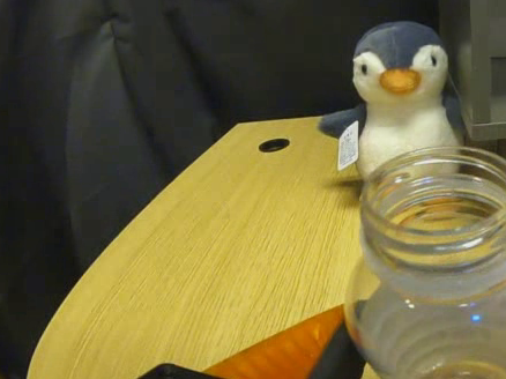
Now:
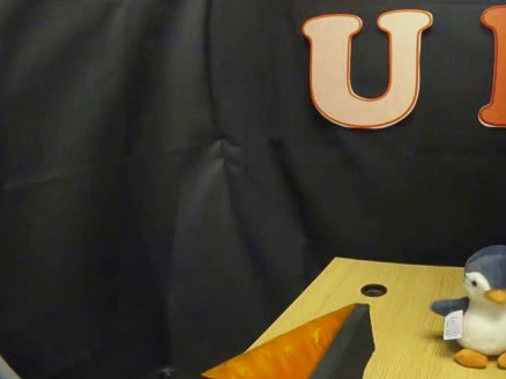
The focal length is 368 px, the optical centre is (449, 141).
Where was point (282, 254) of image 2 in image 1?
[181, 133]
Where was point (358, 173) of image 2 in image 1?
[252, 25]
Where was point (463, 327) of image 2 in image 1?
[361, 145]
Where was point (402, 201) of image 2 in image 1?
[302, 48]
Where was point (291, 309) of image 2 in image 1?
[181, 176]
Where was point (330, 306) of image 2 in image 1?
[224, 169]
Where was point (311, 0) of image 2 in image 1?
out of view
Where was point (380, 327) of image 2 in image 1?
[275, 183]
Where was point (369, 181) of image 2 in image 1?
[264, 31]
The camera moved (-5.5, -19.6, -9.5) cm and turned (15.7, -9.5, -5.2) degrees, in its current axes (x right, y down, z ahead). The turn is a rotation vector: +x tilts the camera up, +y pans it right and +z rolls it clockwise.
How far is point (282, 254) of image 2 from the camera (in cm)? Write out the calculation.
Same point in image 1: (181, 133)
Lens distortion: too large to triangulate
Depth: about 89.2 cm
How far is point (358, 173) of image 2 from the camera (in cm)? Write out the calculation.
Same point in image 1: (252, 25)
Lens distortion: too large to triangulate
Depth: about 85.5 cm
